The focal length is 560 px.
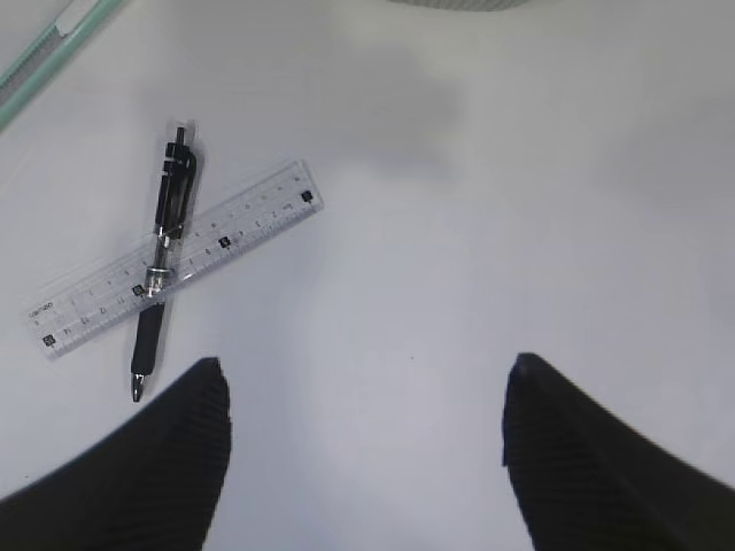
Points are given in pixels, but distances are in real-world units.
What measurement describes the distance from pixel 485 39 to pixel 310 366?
0.201 meters

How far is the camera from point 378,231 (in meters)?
0.308

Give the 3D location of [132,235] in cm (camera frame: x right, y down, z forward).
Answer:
(-12.7, -1.0, 30.4)

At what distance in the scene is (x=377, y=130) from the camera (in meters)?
0.304

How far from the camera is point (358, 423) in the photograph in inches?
12.39

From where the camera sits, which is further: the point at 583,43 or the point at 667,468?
the point at 583,43

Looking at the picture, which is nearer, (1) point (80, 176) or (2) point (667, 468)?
(2) point (667, 468)

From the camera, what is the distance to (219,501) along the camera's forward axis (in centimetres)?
31.6

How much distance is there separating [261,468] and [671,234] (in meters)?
0.260

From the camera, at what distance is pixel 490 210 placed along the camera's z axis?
30.9 cm

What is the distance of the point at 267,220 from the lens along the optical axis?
304 millimetres

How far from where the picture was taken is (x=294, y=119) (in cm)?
30.3

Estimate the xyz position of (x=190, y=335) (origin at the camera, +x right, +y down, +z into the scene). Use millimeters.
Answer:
(-98, 44, 309)

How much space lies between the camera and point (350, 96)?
0.303m

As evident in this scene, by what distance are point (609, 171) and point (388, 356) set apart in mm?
157

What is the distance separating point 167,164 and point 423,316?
0.158 meters

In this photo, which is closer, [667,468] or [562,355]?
[667,468]

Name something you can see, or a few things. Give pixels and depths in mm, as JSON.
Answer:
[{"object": "ruler", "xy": [179, 258], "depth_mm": 300}]
